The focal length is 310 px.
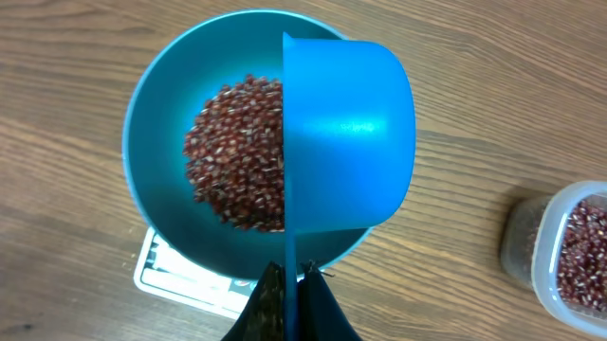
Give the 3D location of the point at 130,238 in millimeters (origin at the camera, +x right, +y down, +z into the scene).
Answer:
(-153, 62, 274)

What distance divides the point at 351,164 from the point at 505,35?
1.056ft

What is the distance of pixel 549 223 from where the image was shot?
236 millimetres

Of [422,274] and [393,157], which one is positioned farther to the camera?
[422,274]

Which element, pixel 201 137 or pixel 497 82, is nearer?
pixel 201 137

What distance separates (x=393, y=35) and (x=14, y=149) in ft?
1.195

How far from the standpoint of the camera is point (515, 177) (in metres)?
0.308

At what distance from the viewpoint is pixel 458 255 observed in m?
0.300

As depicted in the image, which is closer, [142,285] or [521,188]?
[142,285]

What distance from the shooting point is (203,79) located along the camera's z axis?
0.227 metres

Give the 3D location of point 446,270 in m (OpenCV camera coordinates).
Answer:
(0.142, 0.099, 0.298)

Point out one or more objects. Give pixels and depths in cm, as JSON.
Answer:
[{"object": "blue scoop", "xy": [346, 142], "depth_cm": 9.5}, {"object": "bowl", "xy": [156, 113], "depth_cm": 20.2}]

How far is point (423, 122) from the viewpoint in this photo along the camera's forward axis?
30.2cm

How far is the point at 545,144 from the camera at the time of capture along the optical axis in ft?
1.025

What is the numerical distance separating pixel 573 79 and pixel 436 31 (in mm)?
155

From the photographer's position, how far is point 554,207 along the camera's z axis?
0.783ft

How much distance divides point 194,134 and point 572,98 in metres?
0.376

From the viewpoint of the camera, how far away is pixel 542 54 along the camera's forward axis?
316 millimetres
